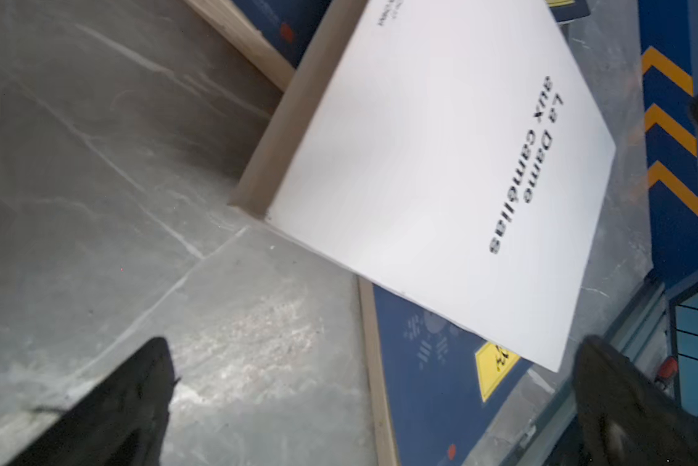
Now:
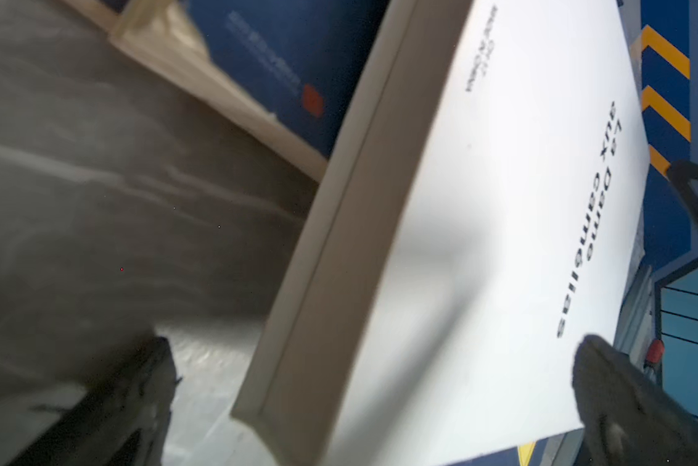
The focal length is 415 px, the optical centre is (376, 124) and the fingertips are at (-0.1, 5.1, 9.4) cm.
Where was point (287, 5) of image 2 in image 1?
out of view
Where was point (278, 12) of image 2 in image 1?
out of view
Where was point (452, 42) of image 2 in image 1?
out of view
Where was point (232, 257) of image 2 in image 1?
[238, 139]
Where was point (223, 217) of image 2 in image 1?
[234, 113]
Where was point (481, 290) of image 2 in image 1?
[380, 155]
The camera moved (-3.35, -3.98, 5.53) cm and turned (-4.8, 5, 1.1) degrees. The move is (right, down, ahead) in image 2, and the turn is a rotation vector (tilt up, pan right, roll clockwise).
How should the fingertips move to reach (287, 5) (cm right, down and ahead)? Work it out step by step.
In image 1: out of view, so can't triangulate
Depth: about 8.9 cm
Right of the camera: about -1.9 cm
Down from the camera: about -2.4 cm
Offset = (right, down, depth) - fingertips = (-1.9, -2.4, 8.9) - (-0.1, 5.1, 9.4) = (-1.8, -7.5, -0.5) cm
Between the fingers? no
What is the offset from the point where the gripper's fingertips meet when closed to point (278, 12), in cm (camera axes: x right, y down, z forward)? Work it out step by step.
In image 1: out of view, so can't triangulate
Depth: about 8.7 cm
Right of the camera: about -2.0 cm
Down from the camera: about -2.2 cm
Offset = (right, down, depth) - fingertips = (-2.0, -2.2, 8.7) - (-0.1, 5.1, 9.4) = (-1.9, -7.3, -0.7) cm
Between the fingers? no
